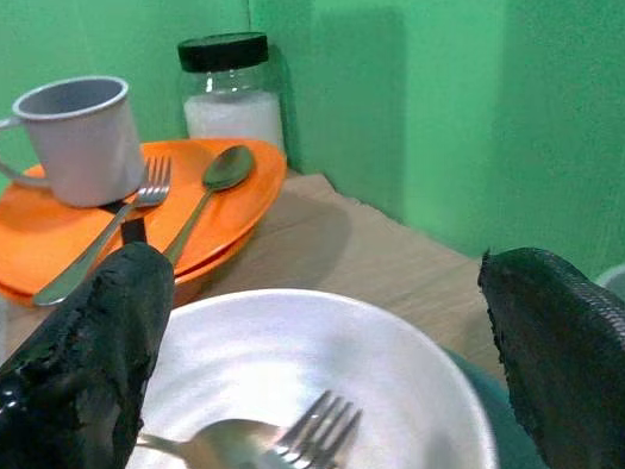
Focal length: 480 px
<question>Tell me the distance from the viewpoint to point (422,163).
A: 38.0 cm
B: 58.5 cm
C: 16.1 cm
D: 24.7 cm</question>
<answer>A: 38.0 cm</answer>
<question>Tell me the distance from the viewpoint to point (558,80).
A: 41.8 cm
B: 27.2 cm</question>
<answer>B: 27.2 cm</answer>
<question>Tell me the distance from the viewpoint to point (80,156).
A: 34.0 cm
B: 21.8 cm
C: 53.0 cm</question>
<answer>A: 34.0 cm</answer>
